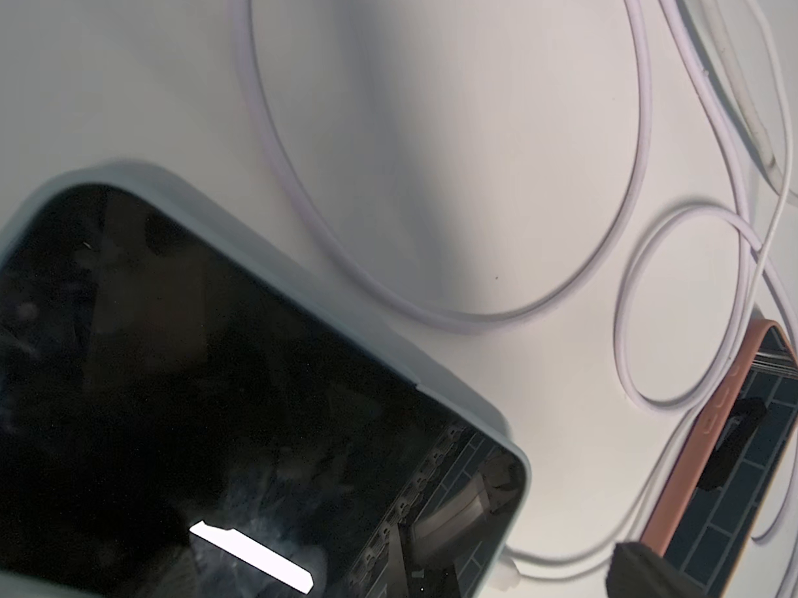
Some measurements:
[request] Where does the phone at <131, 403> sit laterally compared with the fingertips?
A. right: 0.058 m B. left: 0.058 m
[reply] B
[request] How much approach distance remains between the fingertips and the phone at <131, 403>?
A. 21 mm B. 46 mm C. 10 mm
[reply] C
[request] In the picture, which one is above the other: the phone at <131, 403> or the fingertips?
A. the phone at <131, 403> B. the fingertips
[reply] A
